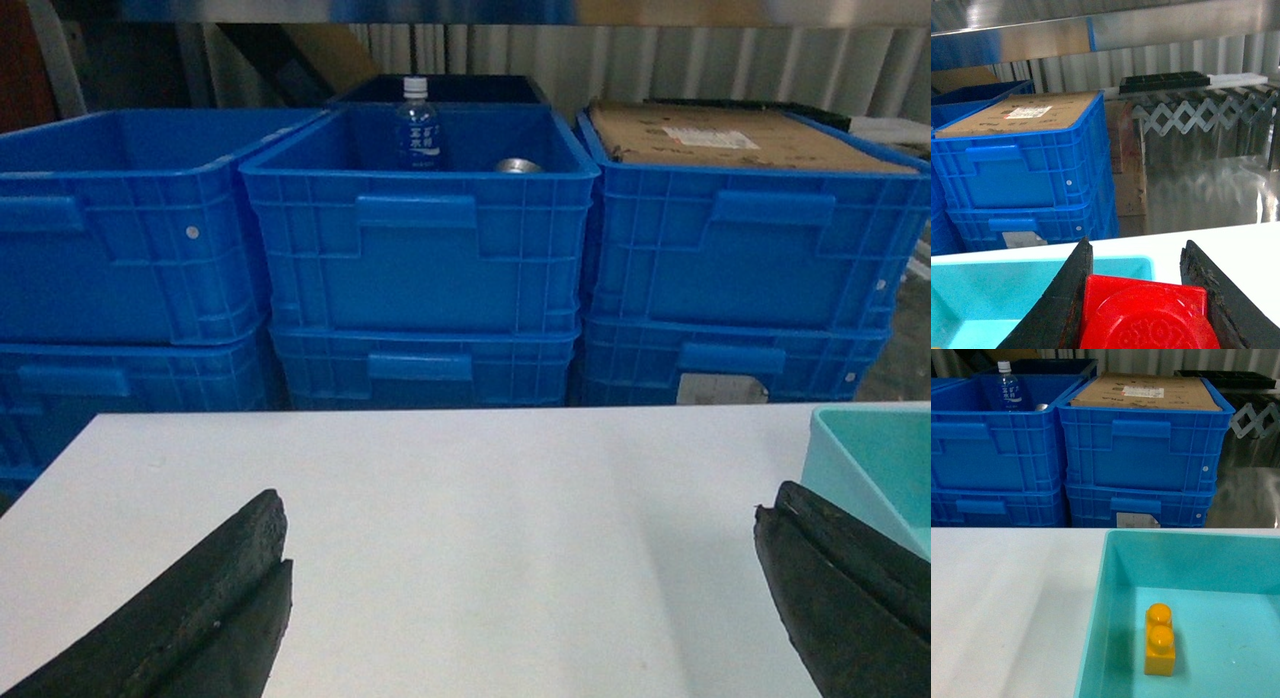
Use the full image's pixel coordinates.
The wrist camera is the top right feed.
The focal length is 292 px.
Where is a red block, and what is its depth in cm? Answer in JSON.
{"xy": [1145, 321], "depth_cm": 6.5}
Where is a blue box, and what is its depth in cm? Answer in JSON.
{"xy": [958, 294], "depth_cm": 39.5}
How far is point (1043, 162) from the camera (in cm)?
54.6
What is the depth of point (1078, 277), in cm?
7.5
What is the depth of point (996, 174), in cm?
56.9
